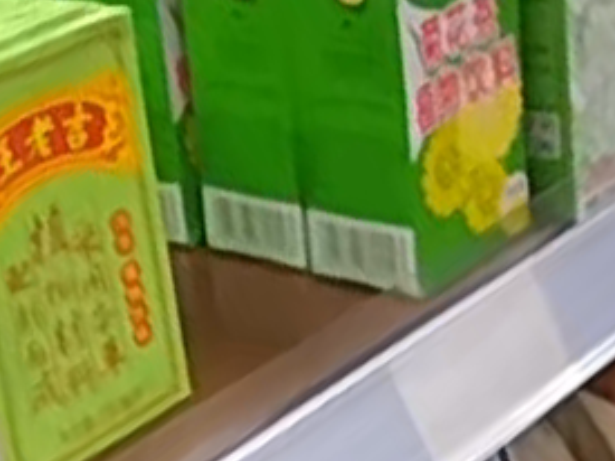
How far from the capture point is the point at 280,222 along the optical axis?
0.50m

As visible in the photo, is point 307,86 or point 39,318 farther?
point 307,86

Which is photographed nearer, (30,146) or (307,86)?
(30,146)

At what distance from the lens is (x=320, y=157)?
0.48 meters

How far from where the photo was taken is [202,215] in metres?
0.52

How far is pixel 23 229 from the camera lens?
383 millimetres

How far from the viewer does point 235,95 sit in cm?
49.8

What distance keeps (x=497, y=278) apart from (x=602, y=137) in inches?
2.33

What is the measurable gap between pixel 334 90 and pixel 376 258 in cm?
5.1

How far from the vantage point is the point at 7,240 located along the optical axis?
0.38 metres

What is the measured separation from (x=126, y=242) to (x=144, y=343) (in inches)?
1.07

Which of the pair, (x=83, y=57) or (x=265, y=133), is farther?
(x=265, y=133)

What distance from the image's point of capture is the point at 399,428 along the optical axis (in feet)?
1.47

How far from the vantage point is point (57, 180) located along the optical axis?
39.1cm

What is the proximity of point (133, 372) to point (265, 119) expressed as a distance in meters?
0.11

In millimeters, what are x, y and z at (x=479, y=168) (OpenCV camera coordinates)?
(52, -18, 491)

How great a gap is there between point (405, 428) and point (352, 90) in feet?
0.32

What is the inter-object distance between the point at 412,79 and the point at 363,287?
6.8 cm

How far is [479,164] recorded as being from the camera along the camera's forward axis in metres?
0.49

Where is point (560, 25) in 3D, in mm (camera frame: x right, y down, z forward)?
(77, -62, 499)

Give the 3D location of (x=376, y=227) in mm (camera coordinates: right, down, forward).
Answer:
(20, -1, 474)
